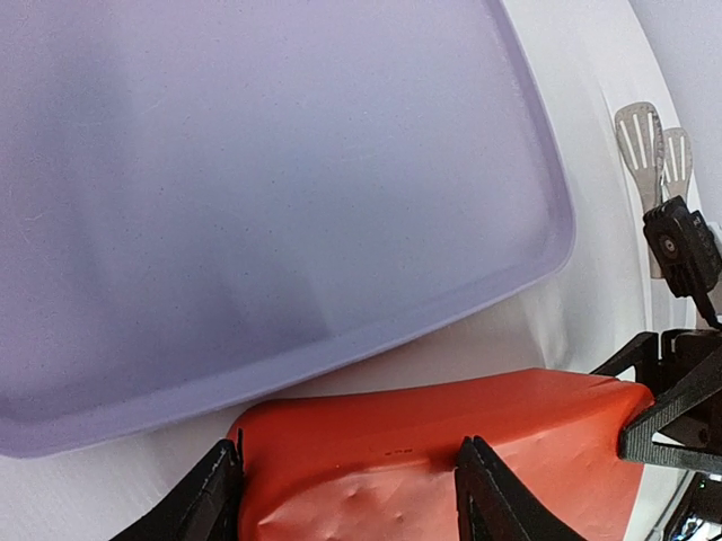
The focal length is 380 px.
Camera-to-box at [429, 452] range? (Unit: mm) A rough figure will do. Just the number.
88
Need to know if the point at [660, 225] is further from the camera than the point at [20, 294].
Yep.
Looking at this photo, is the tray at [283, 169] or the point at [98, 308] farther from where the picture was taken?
tray at [283, 169]
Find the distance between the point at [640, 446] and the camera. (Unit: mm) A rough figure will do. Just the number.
123
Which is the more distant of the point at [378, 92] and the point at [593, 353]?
point at [593, 353]
